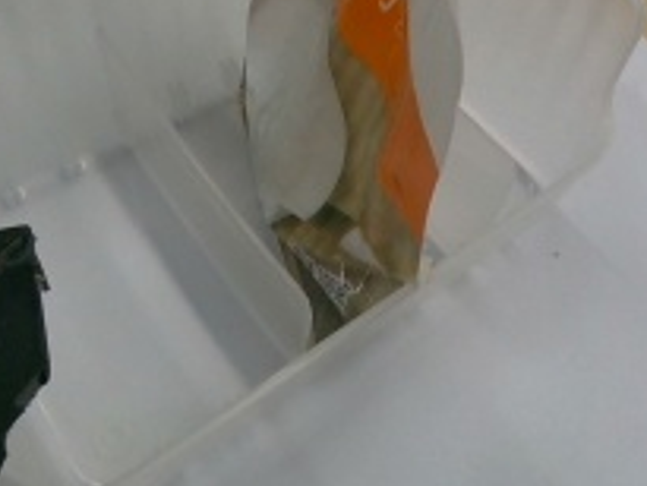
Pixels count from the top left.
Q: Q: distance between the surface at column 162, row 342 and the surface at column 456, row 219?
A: 123 millimeters
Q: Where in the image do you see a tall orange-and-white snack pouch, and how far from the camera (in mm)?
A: column 348, row 67, 184 millimeters
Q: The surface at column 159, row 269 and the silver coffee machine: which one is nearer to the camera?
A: not found
